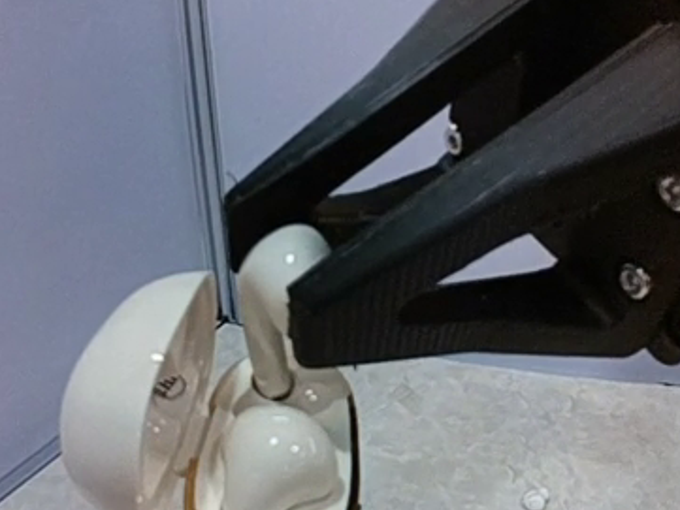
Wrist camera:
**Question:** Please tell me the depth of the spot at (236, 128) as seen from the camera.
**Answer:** approximately 88.3 cm

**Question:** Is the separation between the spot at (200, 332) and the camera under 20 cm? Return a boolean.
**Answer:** true

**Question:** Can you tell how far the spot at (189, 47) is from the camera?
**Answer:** approximately 83.9 cm

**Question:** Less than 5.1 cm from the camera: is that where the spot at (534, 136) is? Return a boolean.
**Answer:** false

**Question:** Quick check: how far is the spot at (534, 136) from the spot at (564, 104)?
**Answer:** approximately 0.8 cm

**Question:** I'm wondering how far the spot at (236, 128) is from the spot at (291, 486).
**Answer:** approximately 84.6 cm

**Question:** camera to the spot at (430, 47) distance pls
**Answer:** approximately 10.6 cm

